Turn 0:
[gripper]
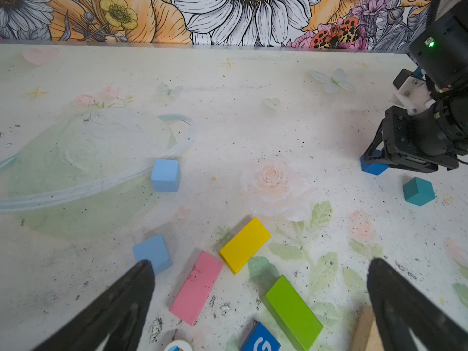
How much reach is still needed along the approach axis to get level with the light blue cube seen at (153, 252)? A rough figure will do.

10 cm

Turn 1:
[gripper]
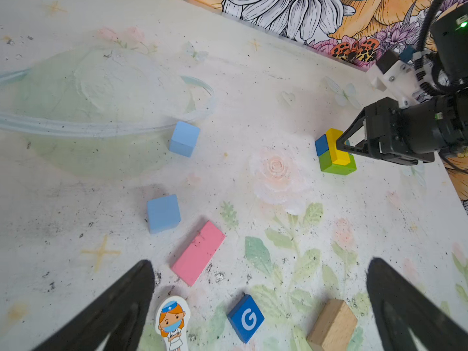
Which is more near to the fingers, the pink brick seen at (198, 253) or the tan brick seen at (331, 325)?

the pink brick

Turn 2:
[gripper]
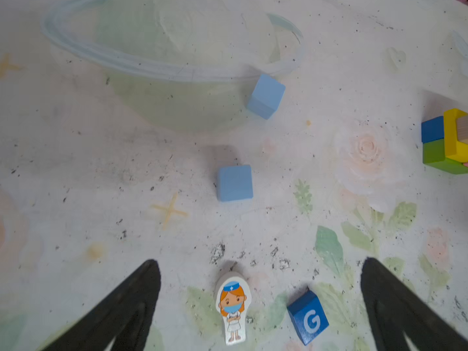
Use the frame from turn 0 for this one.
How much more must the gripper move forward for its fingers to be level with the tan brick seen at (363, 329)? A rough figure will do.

7 cm

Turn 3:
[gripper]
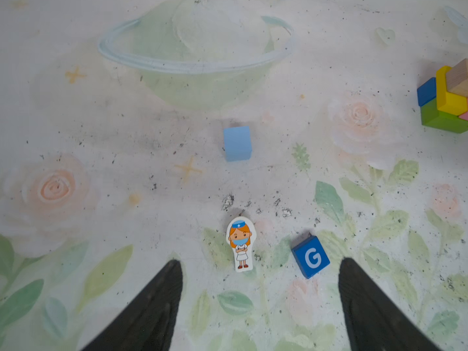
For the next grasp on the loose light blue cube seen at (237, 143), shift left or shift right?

left

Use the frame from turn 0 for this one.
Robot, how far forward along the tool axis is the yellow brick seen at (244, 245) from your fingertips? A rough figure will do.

13 cm

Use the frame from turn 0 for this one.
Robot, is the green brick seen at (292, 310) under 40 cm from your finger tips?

yes

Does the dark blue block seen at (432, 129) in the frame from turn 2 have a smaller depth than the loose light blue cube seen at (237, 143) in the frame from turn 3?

no

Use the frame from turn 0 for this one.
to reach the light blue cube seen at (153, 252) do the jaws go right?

no

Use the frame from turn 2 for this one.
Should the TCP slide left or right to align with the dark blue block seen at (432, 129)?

right

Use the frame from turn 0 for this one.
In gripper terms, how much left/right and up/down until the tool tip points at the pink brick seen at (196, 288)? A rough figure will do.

left by 7 cm / down by 14 cm

